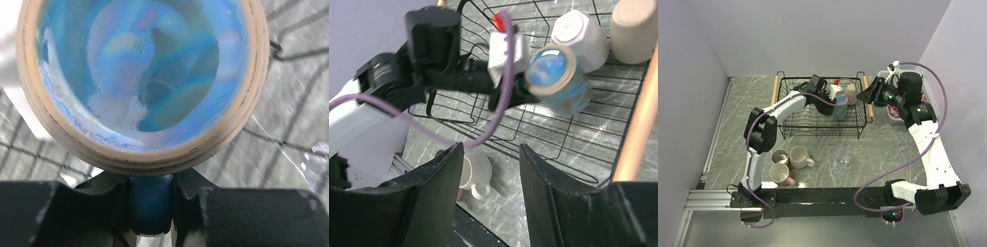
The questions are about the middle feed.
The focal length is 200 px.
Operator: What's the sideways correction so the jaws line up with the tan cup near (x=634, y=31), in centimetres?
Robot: right 20.1 centimetres
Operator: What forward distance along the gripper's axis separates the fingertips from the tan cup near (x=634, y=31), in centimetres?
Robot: approx. 20.4 centimetres
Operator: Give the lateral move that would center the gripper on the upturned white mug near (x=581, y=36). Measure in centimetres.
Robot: right 13.5 centimetres
